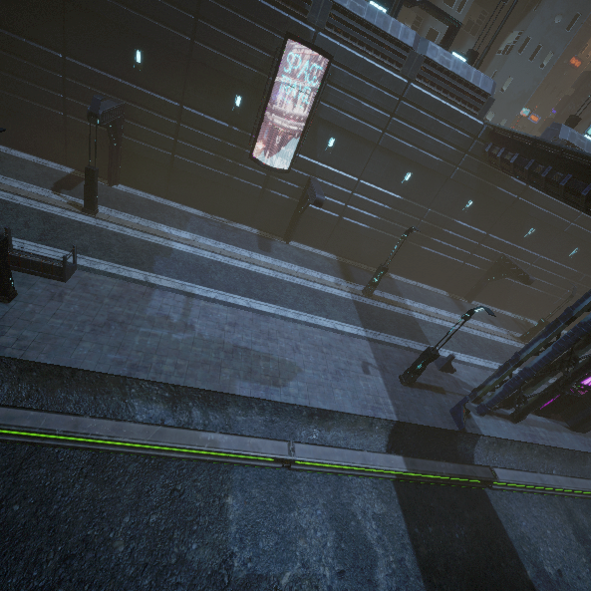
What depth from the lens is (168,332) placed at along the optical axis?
13019mm

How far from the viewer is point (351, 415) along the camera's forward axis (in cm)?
1351

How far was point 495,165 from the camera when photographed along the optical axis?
21.1m

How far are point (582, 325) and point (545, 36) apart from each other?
32281mm

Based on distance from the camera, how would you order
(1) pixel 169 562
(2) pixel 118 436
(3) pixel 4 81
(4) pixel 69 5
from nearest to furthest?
(1) pixel 169 562, (2) pixel 118 436, (4) pixel 69 5, (3) pixel 4 81

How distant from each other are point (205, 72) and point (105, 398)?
1758 centimetres

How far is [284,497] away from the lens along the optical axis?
10.8 meters

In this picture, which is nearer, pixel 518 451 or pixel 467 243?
pixel 518 451

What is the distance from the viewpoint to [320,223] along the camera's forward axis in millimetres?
24150

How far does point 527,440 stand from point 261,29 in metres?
25.7

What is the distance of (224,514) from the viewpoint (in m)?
9.69

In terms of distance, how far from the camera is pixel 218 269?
58.7ft

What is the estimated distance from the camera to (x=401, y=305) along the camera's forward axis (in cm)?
2328

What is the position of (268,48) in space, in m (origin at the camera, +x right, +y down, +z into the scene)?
(-1.45, -13.29, 17.52)

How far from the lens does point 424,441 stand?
14662mm

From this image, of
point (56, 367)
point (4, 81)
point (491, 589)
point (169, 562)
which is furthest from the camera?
point (4, 81)

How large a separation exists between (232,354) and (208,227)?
427 inches

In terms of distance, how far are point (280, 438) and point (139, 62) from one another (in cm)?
2041

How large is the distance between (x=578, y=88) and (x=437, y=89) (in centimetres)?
3885

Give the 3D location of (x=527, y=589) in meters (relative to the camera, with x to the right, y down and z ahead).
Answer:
(8.58, 10.87, 11.56)

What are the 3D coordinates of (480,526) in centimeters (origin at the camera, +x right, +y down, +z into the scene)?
(758, 947, 1284)

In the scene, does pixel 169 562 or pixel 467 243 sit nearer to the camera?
pixel 169 562

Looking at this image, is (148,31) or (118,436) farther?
(148,31)
